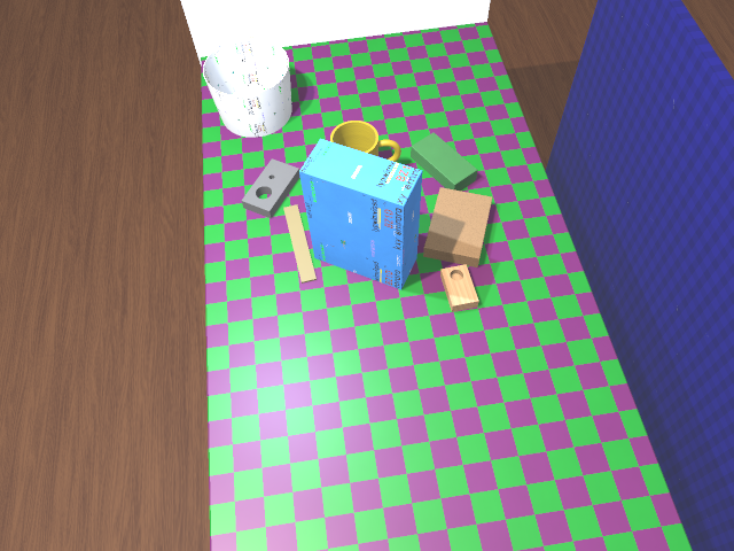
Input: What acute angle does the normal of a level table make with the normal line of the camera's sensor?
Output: 32°
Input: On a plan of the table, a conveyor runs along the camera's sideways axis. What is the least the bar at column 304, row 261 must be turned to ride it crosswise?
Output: 12°
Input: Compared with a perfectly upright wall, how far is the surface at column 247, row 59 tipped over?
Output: 5°
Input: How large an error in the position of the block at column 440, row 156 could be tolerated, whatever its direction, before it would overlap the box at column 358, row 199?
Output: 12.7 cm
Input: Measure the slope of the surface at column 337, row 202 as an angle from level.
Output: 90°
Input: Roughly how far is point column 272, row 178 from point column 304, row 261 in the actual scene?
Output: 15.9 cm
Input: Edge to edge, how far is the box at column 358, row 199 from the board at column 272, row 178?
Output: 9.1 cm
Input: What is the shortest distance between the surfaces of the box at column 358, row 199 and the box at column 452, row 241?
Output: 0.9 cm
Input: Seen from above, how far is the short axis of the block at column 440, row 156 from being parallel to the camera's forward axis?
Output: 52°
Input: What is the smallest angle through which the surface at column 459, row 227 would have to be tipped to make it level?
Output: 0°
